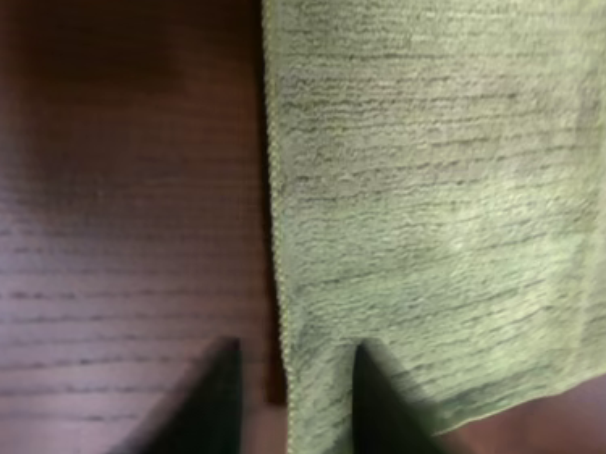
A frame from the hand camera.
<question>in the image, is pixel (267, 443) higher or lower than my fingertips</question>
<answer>lower</answer>
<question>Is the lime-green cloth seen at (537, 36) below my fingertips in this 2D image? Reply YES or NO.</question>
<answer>NO</answer>
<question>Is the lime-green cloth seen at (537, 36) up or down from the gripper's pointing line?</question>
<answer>up</answer>
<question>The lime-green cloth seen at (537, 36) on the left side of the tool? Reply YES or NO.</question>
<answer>NO</answer>
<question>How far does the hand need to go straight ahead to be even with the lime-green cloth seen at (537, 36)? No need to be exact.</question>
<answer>12 cm</answer>
